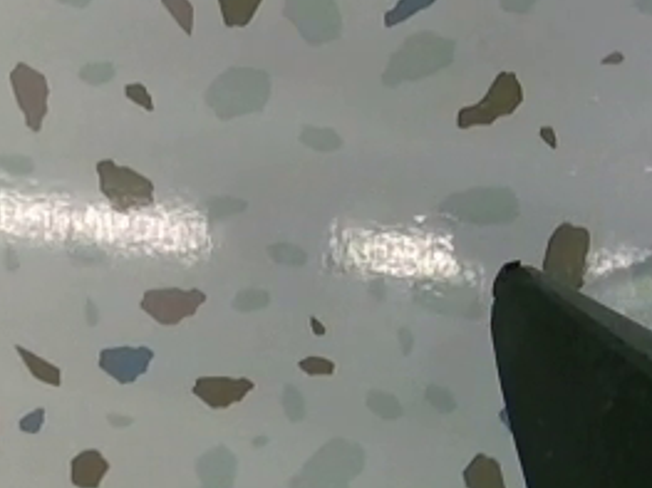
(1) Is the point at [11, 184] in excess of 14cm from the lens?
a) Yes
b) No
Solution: a
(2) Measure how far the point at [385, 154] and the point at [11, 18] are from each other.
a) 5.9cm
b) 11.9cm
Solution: b
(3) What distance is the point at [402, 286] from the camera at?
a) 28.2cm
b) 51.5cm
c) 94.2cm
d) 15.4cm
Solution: a
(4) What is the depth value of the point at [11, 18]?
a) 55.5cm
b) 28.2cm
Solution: b
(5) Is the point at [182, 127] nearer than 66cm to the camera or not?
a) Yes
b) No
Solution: a
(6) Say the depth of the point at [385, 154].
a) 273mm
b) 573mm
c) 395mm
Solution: a
